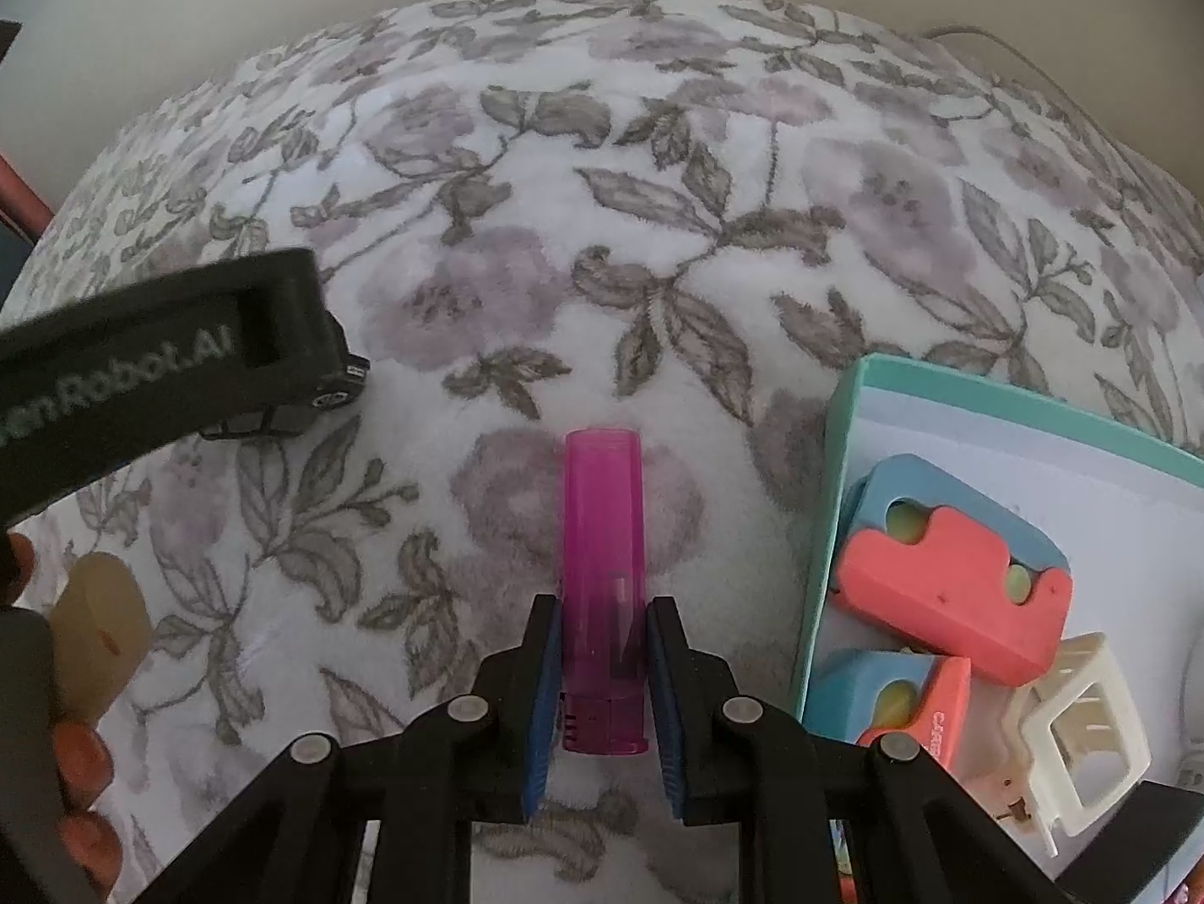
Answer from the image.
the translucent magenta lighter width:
1.9 centimetres
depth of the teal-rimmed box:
10.9 centimetres
